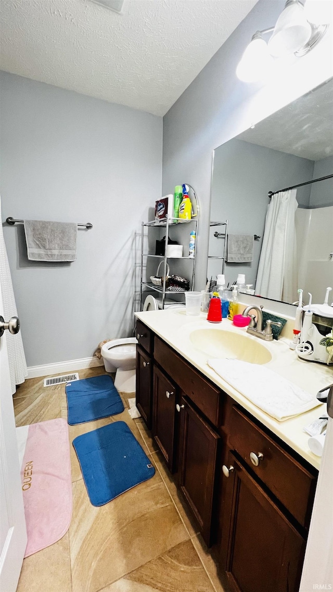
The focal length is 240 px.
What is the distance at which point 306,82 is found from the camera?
3.32 feet

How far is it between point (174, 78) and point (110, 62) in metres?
0.47

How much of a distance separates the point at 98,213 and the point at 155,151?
2.81 ft

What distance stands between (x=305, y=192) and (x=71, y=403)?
6.86 ft

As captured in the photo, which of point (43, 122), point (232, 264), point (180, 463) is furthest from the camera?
point (43, 122)

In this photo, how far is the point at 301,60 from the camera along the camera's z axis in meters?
1.02

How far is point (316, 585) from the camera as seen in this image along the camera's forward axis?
0.43 metres

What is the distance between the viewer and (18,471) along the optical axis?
91cm

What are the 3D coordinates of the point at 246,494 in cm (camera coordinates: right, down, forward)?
(24, 58, 70)

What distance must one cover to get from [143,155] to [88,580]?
285 centimetres

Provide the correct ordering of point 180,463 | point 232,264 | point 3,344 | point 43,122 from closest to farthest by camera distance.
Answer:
point 3,344 < point 180,463 < point 232,264 < point 43,122

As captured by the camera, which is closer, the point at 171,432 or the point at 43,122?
the point at 171,432

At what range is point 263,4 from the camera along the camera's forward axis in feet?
3.91

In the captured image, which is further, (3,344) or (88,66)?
(88,66)

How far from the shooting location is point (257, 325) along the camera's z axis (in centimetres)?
120

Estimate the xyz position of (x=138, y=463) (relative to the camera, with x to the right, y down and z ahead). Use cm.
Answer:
(-16, 97, 138)

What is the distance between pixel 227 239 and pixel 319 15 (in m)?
0.95

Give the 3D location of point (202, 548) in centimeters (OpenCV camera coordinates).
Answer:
(15, 107, 101)

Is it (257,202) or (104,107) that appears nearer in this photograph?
(257,202)

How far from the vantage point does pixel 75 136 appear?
2.07 metres

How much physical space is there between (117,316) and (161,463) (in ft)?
4.71

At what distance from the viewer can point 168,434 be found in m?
1.21

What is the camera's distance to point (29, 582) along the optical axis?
89 centimetres
